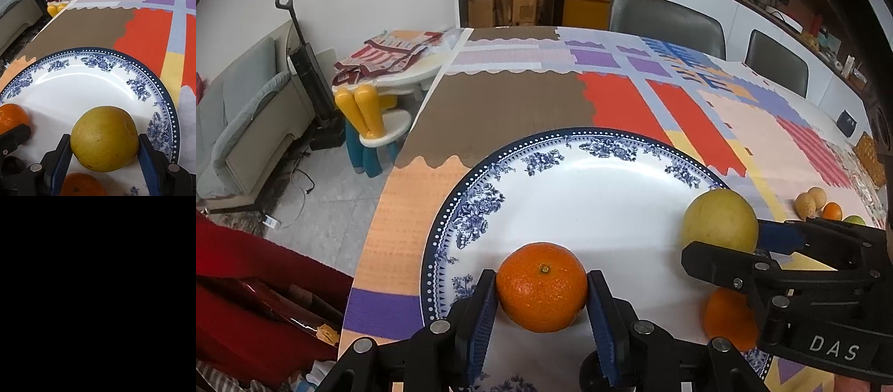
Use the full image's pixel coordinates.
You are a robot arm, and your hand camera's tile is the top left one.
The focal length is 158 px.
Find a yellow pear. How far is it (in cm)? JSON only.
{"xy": [104, 139], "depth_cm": 9.3}
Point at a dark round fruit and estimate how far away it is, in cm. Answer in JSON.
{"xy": [12, 166], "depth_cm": 11.8}
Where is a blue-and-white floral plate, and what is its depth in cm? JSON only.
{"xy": [76, 83], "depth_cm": 17.8}
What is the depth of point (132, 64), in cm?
16.6
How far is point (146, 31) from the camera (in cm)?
21.7
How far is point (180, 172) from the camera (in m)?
0.070
